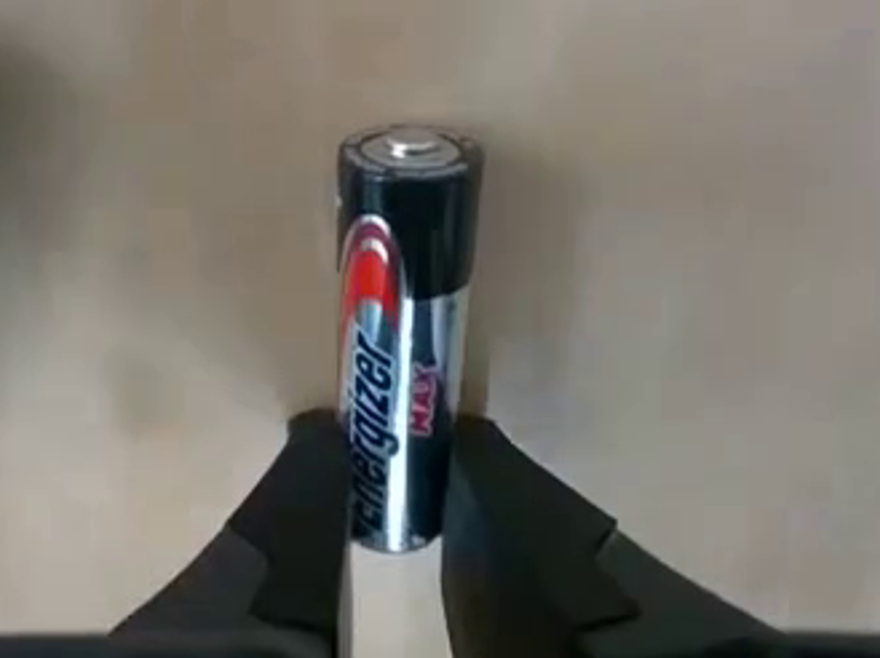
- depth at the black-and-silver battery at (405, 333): 8.9 cm.
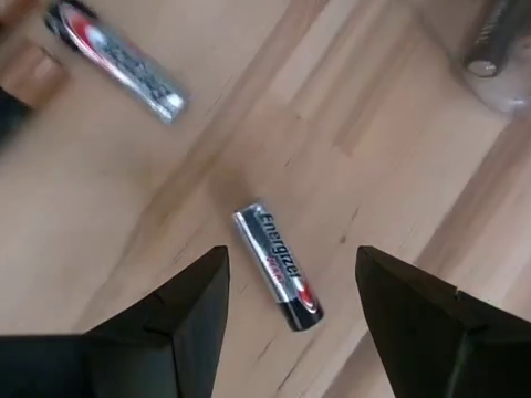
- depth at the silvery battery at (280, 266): 13.0 cm.
